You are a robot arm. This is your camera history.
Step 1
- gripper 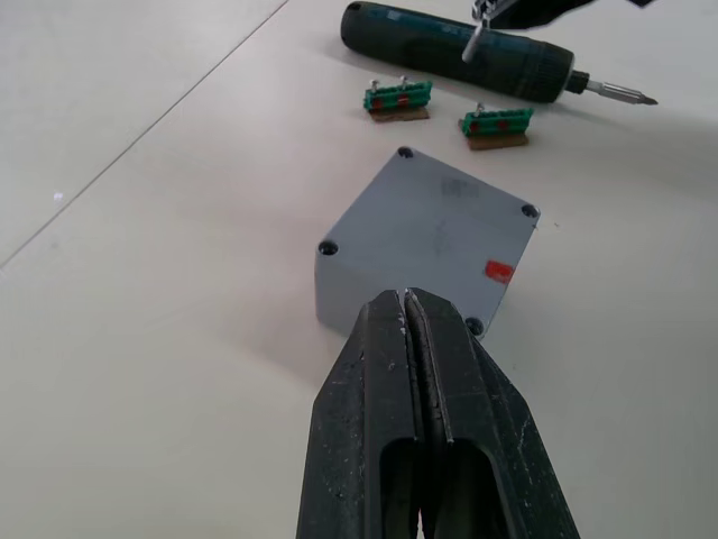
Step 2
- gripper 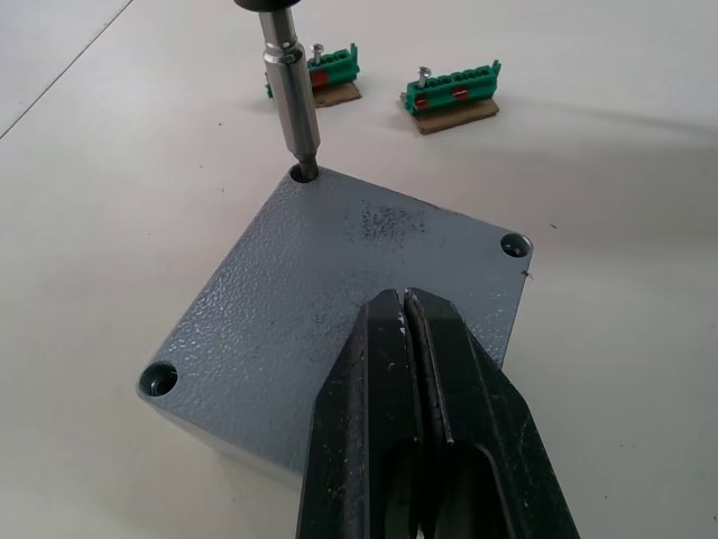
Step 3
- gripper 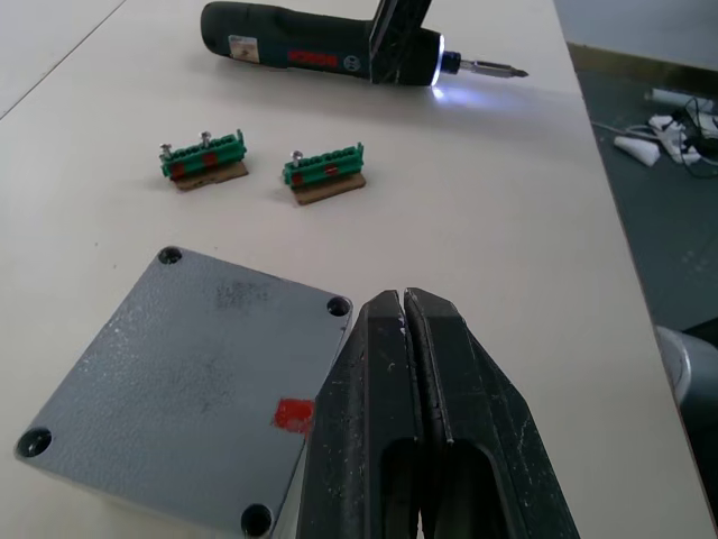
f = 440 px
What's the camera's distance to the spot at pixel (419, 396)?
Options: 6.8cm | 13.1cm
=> 6.8cm
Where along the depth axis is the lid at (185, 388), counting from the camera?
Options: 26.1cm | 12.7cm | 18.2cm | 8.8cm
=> 12.7cm
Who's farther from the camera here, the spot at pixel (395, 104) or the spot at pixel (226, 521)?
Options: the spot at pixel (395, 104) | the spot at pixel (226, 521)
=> the spot at pixel (395, 104)
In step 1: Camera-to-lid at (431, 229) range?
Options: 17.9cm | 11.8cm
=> 17.9cm
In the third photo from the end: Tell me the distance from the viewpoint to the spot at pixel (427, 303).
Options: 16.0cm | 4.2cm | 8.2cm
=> 8.2cm
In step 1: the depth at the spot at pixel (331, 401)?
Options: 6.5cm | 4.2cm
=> 6.5cm
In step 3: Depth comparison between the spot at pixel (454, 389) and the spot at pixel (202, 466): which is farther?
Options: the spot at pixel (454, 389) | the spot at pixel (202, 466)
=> the spot at pixel (202, 466)
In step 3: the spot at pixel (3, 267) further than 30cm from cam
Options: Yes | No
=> No
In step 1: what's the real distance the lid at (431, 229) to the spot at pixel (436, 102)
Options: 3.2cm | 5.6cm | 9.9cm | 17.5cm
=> 17.5cm
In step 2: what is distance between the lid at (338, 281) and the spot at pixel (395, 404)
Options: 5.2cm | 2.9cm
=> 5.2cm
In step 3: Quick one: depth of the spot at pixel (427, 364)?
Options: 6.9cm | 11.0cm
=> 6.9cm
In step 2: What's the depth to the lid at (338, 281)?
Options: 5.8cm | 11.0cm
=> 11.0cm
